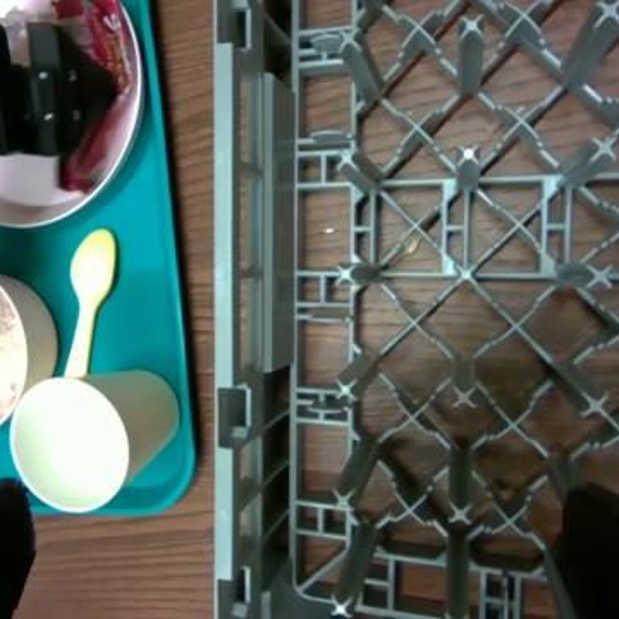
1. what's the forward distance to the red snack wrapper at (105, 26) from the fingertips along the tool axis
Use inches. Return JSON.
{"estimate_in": 13}
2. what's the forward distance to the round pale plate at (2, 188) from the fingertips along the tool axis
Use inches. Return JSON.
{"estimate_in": 13}
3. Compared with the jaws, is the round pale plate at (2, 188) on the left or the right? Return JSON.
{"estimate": "left"}
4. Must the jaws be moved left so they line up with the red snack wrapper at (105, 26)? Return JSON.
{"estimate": true}
